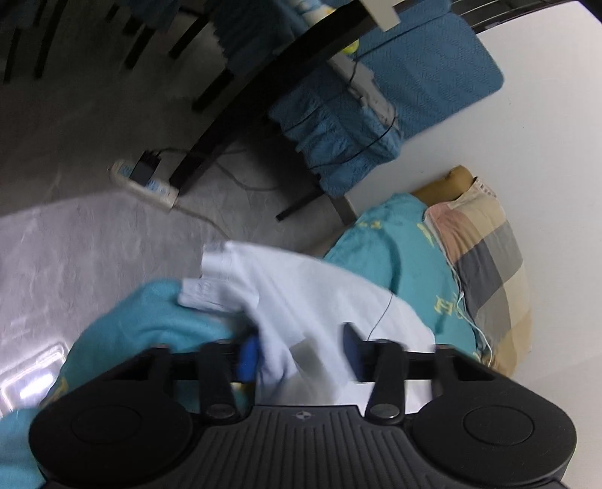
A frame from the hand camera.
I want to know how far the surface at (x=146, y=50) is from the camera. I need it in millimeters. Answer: 642 mm
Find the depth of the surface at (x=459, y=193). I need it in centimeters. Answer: 77.2 cm
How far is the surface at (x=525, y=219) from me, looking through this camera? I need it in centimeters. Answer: 79.8 cm
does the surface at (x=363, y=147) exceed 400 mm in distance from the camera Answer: yes
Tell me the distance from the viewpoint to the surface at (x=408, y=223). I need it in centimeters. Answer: 50.9 cm
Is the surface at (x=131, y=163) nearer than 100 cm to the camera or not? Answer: yes
